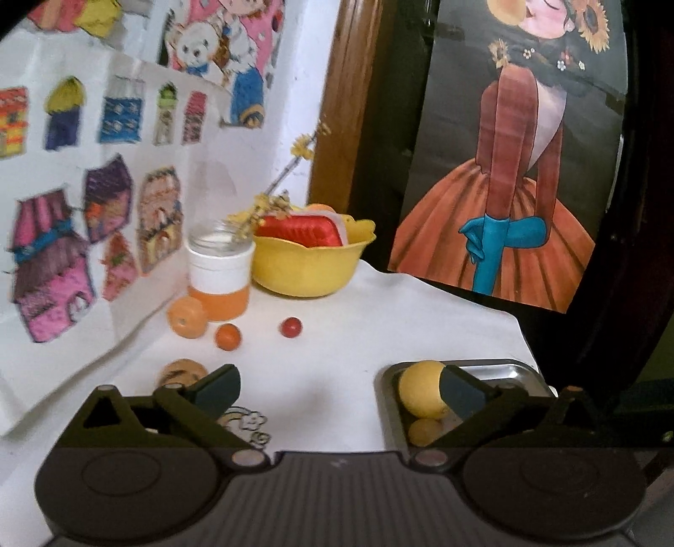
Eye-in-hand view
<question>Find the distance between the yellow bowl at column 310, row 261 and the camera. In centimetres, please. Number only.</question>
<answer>38.8</answer>
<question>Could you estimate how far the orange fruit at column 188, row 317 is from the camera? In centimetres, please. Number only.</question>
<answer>31.3</answer>
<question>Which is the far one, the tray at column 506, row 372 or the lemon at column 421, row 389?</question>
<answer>tray</answer>
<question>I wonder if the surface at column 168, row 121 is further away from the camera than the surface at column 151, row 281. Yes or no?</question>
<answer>no</answer>
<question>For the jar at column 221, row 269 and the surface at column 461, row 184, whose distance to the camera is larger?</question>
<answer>surface at column 461, row 184</answer>
